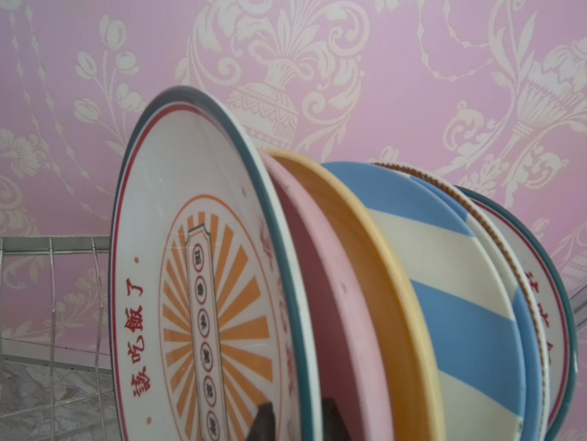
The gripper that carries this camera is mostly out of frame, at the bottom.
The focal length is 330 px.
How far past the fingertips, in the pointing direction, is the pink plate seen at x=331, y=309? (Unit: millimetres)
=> 12 mm
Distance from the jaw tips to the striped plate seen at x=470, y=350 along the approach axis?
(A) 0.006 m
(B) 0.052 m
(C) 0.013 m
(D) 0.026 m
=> B
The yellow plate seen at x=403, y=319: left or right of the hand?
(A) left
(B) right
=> B
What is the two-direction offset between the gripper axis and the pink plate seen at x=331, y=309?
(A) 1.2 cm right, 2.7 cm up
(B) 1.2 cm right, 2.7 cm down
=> A
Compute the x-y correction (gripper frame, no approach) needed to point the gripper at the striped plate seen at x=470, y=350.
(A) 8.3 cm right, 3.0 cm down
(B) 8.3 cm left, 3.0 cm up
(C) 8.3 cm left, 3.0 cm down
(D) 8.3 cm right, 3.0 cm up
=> A
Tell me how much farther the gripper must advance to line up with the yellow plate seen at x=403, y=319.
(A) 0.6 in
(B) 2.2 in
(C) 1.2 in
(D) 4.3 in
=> A
